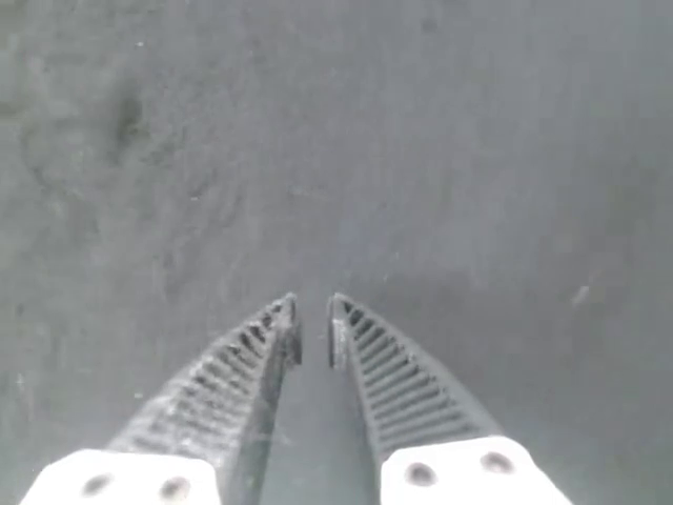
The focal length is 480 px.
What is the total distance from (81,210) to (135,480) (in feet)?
0.383

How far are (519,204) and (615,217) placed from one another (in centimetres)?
3.4

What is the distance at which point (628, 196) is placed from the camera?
0.171 m

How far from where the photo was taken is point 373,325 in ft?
0.377

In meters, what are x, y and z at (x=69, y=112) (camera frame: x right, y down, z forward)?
(-0.095, -0.049, 0.175)

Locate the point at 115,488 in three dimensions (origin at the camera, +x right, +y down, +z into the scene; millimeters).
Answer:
(-33, 37, 73)

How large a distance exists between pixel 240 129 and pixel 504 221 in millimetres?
100

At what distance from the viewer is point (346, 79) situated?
181mm

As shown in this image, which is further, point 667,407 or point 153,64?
point 153,64

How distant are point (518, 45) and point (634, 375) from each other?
0.126 m

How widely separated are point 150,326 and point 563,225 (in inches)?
5.65

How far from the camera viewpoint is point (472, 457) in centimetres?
7.7

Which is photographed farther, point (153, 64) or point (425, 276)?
point (153, 64)

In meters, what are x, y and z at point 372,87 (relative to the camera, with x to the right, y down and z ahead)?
(0.016, -0.059, 0.180)

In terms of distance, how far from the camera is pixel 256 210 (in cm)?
16.6

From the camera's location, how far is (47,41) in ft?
0.599

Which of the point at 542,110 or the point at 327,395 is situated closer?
the point at 327,395

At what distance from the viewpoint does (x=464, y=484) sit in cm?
7.3

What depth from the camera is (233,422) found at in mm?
90

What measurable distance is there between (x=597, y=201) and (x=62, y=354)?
0.187 m

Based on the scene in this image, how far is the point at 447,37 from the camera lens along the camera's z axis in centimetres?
18.6
